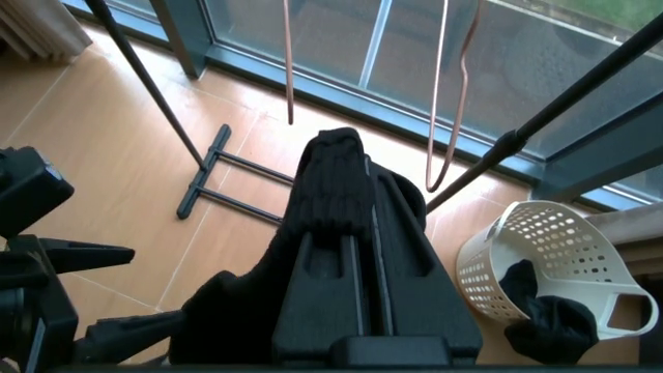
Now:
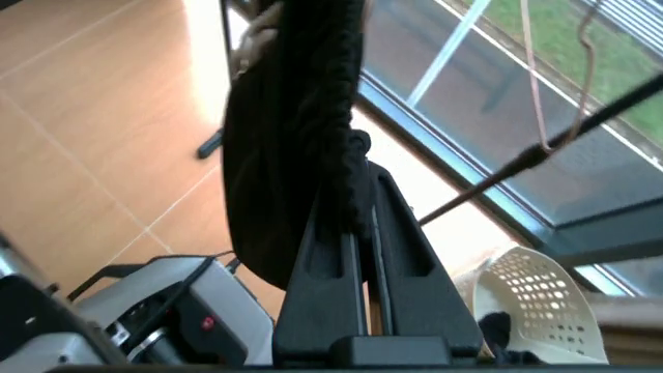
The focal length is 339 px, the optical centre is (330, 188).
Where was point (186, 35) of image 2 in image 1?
[122, 98]
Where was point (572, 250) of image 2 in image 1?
[571, 178]
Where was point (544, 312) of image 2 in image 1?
[562, 250]
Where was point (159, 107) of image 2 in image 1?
[122, 182]
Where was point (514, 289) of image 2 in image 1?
[527, 236]
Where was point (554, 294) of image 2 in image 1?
[567, 232]
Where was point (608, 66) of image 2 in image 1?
out of view
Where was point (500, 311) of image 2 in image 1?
[521, 260]
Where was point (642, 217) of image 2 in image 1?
[627, 131]
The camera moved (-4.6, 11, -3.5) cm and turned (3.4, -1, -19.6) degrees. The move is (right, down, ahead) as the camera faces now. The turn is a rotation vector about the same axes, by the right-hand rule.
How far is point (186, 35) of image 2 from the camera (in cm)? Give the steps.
Match in image 1: (122, 98)
Lens distortion: small
Without the rotation = (122, 98) rotated by (-3.4, 1, 19.6) degrees = (171, 58)
Shift in y = 58 - 35 = 23 px
Pixels from centre = 58 - 188 = -130 px
Depth = (focal length × move down - pixels from centre × move ahead) / shift = (339 × 11 - (-130) × (-3.5)) / 23 = (3729 - 455) / 23 = 3274 / 23 = 142.3 cm
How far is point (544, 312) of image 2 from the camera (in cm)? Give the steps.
Match in image 1: (562, 250)
Lens distortion: small
Without the rotation = (562, 250) rotated by (-3.4, 1, 19.6) degrees = (536, 350)
Shift in y = 350 - 312 = 38 px
Pixels from centre = 350 - 188 = 162 px
Depth = (focal length × move down - pixels from centre × move ahead) / shift = (339 × 11 - 162 × (-3.5)) / 38 = (3729 - (-567)) / 38 = 4296 / 38 = 113.1 cm
